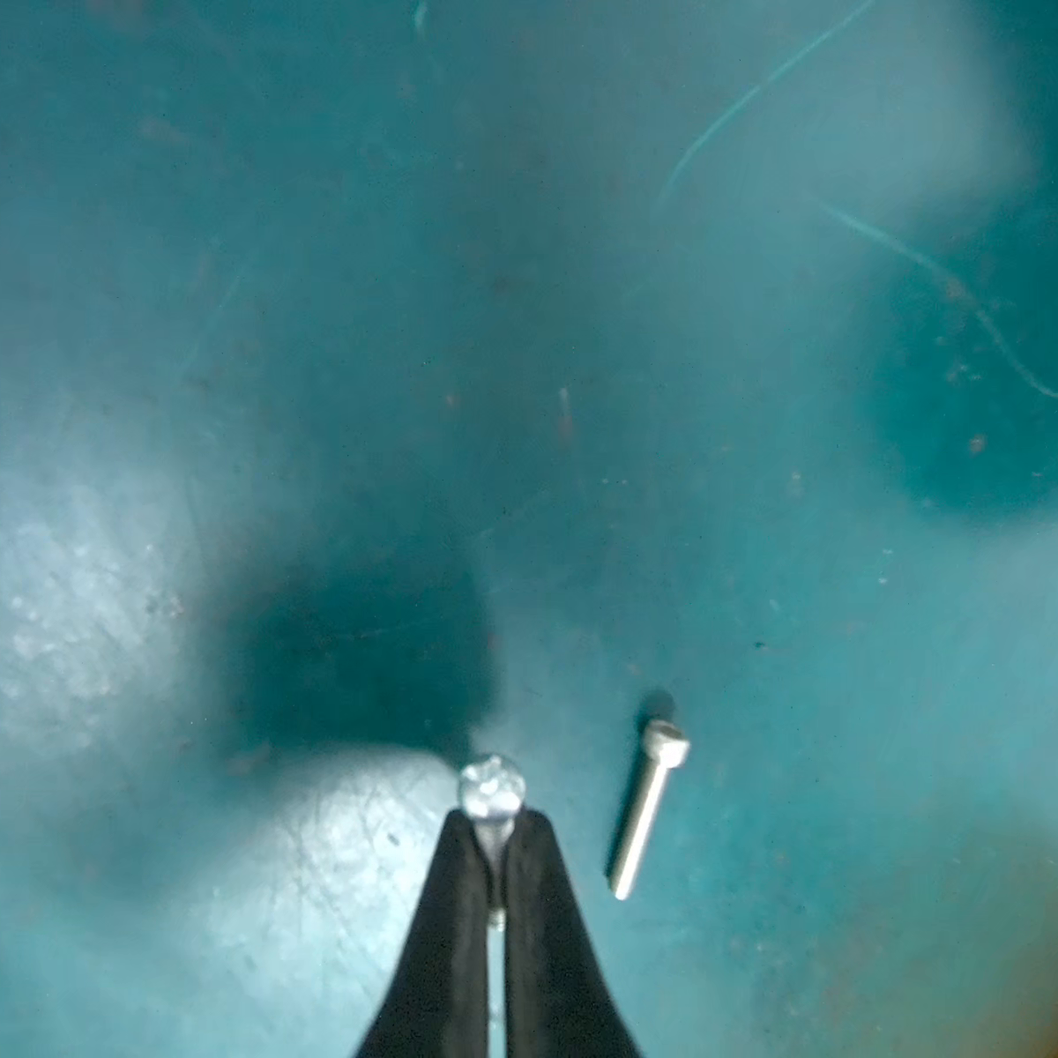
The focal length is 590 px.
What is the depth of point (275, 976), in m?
0.103
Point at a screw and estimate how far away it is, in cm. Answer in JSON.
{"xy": [664, 740], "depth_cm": 11.5}
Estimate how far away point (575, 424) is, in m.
0.102
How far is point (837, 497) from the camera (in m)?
0.122
